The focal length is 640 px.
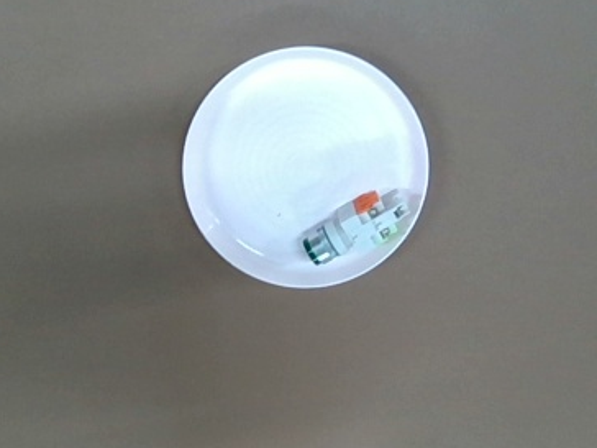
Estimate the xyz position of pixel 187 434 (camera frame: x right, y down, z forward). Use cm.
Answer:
(-9.9, 18.7, 55.8)

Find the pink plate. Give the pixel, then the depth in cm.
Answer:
[269,127], 46.1 cm

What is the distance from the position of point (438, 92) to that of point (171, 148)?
7.98 inches

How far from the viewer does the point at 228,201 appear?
48.2 centimetres

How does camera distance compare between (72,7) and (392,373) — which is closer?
(72,7)

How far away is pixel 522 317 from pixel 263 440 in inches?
9.73

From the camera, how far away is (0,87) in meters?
0.47

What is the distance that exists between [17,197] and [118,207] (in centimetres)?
8.1

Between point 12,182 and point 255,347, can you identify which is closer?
point 12,182

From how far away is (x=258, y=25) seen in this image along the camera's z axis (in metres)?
0.46

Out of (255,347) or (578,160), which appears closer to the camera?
(578,160)

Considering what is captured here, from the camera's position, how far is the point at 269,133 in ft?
1.52

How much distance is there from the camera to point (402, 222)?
0.47 m

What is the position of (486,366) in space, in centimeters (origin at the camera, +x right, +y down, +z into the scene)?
(15.8, 12.0, 53.2)

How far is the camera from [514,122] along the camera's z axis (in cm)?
47.0

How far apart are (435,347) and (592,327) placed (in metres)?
0.13

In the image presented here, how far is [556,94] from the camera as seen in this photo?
46.4 centimetres

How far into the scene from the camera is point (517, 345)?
1.724 feet
